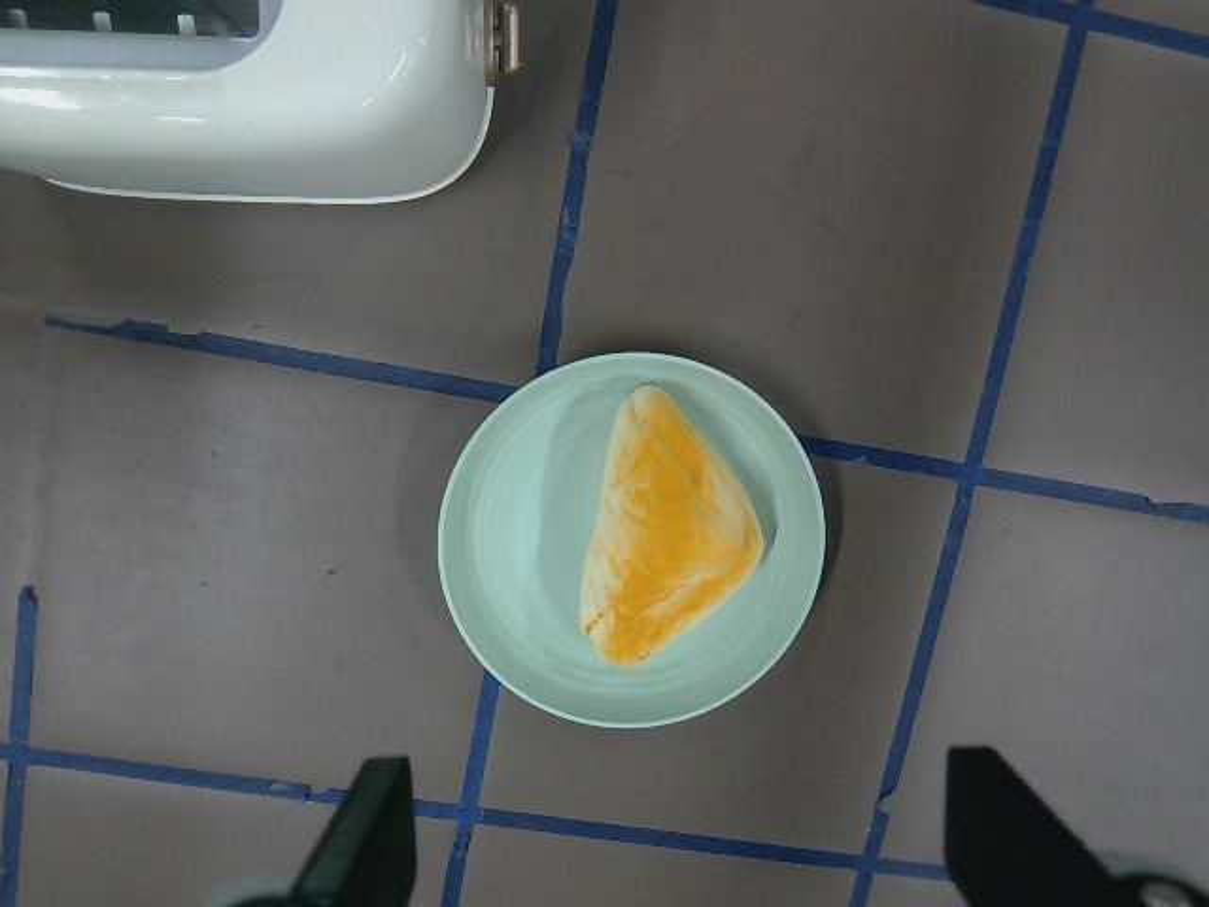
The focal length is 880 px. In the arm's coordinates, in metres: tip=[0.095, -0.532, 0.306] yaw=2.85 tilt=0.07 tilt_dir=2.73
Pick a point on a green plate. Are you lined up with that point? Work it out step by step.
Green plate: at (518, 511)
Spot straight below the gripper: (599, 513)
Gap right in the picture ≈ -0.041 m
Gap up in the picture ≈ -0.002 m
Picture right, in the arm's axes = (cos(yaw), sin(yaw)) = (cos(2.85), sin(2.85)) = (-0.958, 0.287)
Picture up, in the arm's axes = (-sin(yaw), cos(yaw)) = (-0.287, -0.958)
Move = gap right × picture right + gap up × picture up = -0.041 × (-0.958, 0.287) + (-0.002) × (-0.287, -0.958) = (0.040, -0.010) m
Goal = tip + move = (0.095, -0.532) + (0.040, -0.010) = (0.135, -0.542) m
Length of the move = √(0.040² + (-0.010)²) = 0.041 m
Lined up (within 0.02 m)? 0.041 ≥ 0.02, so no
